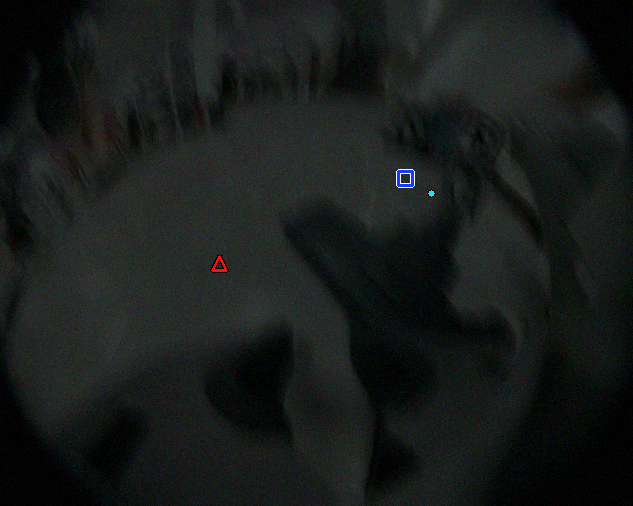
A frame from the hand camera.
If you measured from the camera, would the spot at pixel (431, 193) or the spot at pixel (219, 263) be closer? The spot at pixel (219, 263)
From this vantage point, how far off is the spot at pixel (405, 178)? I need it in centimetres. Approximately 36.2 centimeters
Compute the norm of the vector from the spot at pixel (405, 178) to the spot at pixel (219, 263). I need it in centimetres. Approximately 46.9 centimeters
